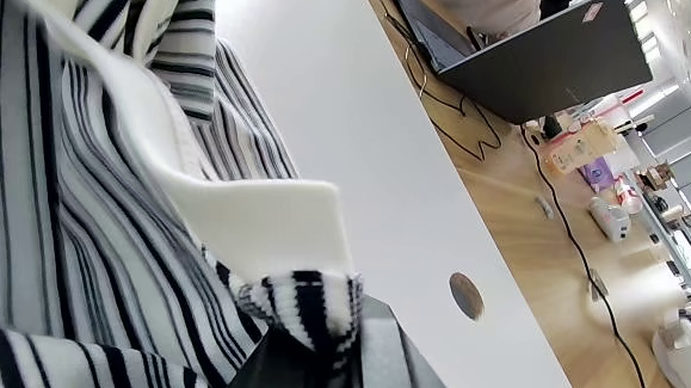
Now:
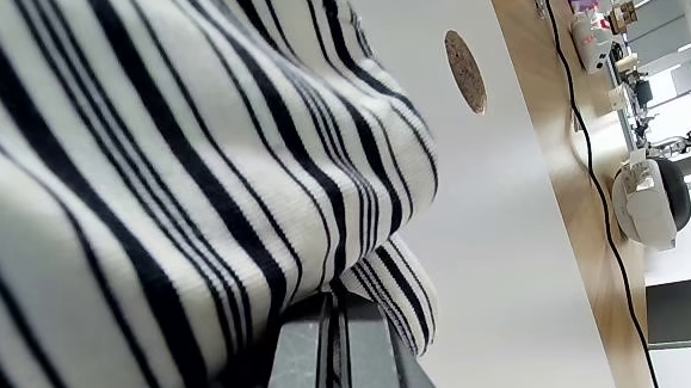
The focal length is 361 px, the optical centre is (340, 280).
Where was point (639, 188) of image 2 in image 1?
[676, 346]
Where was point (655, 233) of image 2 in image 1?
out of view
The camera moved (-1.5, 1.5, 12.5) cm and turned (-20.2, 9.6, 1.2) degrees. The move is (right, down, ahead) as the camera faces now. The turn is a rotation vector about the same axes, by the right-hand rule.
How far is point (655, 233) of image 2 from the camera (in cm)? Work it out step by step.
In image 1: out of view, so can't triangulate
Depth by eye ≈ 62.3 cm
